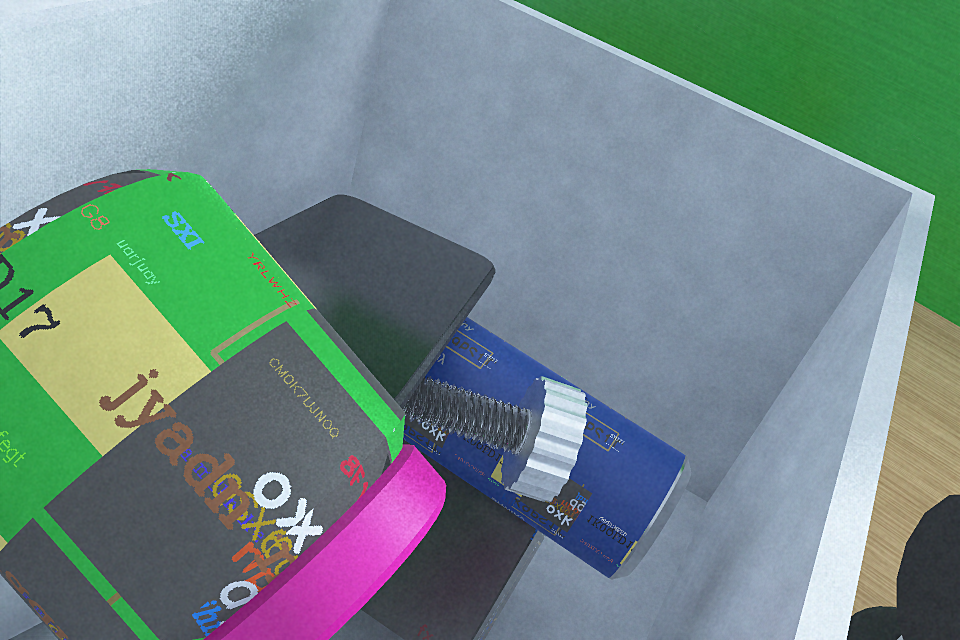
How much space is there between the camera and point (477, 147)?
0.486m

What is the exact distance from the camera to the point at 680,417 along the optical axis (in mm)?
501

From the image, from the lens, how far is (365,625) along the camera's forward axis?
39.4cm

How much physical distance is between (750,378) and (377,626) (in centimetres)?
23.2

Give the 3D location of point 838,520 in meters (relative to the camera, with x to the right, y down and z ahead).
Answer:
(0.085, 0.047, 0.206)

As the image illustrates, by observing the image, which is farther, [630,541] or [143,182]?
[630,541]

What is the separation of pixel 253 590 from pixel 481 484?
167 millimetres

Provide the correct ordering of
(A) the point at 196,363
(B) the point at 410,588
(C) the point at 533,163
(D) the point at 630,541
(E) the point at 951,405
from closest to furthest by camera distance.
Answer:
(A) the point at 196,363, (D) the point at 630,541, (B) the point at 410,588, (C) the point at 533,163, (E) the point at 951,405

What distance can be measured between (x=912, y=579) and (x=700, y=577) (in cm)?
10.7

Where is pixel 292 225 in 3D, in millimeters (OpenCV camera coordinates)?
(-69, -35, 319)

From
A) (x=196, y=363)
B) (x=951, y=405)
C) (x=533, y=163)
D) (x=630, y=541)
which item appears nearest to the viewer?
(x=196, y=363)

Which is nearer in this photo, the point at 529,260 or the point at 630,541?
the point at 630,541

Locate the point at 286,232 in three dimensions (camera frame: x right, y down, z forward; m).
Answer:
(-0.069, -0.031, 0.311)

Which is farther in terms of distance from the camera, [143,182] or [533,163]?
[533,163]

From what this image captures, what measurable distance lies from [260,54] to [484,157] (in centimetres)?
14.0

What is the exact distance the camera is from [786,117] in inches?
32.35

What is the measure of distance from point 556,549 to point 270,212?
0.237 m

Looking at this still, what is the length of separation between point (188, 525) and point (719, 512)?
0.330m

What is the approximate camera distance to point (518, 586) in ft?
1.422

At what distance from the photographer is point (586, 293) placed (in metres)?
0.494

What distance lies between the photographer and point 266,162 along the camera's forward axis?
446 millimetres

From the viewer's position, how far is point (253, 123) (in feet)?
1.376

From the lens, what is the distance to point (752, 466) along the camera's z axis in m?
0.402
